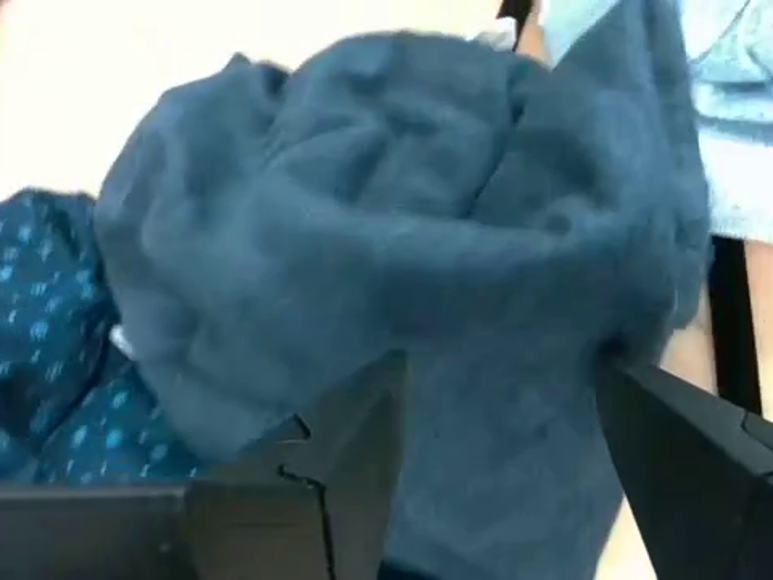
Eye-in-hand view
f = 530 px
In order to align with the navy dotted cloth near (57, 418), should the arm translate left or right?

left

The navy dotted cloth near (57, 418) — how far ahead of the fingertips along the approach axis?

about 5.1 cm

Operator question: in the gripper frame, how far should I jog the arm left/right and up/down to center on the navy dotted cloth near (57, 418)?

left: 14.6 cm, down: 4.5 cm

